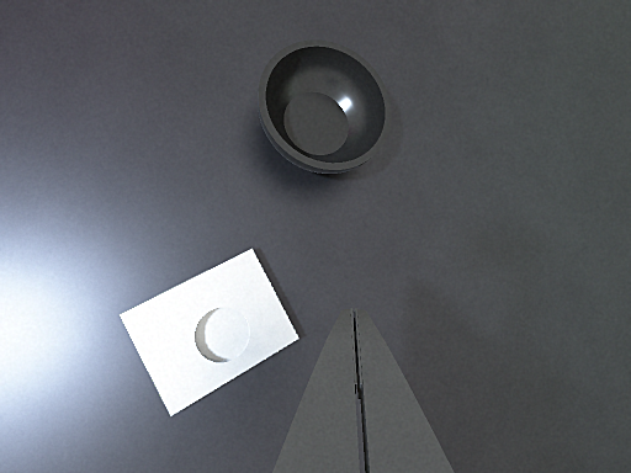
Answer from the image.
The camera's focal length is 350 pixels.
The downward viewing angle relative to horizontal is 73°.
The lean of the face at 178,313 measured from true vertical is 90°.
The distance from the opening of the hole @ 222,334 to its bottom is 0.8 centimeters.
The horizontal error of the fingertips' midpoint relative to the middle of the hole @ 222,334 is 4.5 centimeters.
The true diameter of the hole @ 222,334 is 3.1 centimeters.
